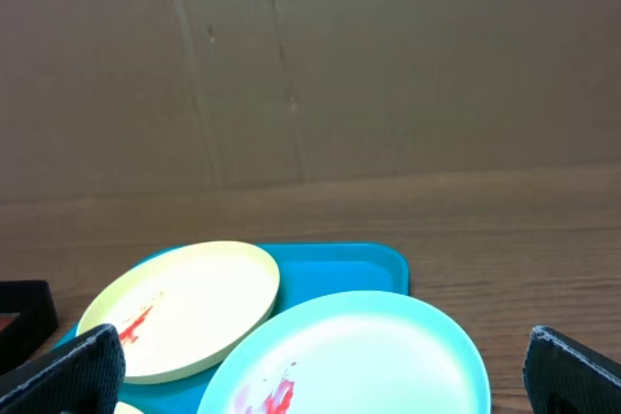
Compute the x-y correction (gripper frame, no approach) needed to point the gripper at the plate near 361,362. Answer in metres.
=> 0.028 m to the right, 0.166 m down
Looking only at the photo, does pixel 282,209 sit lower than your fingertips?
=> no
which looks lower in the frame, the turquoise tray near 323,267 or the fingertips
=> the fingertips
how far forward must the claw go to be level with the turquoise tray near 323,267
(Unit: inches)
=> ~11.3 in
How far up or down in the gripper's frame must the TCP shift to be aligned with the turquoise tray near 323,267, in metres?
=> 0.175 m down
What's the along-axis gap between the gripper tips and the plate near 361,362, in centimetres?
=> ~15.5 cm
